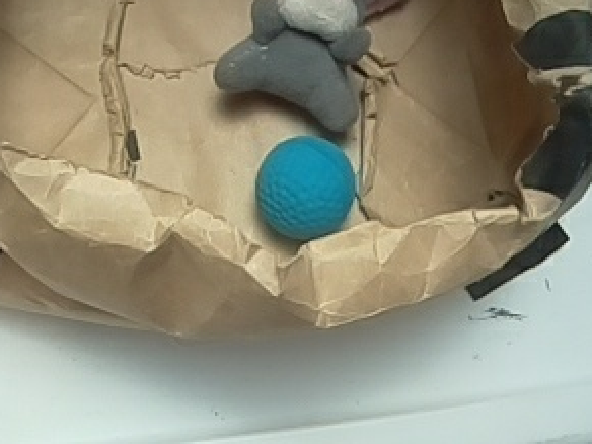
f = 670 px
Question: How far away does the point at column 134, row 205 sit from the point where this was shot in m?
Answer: 0.182

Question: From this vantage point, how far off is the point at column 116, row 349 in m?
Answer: 0.277

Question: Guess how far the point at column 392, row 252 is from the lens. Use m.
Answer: 0.197

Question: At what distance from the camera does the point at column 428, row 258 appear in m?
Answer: 0.202

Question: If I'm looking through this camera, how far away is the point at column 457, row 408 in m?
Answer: 0.290

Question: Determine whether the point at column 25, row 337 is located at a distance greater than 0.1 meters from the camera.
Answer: Yes.

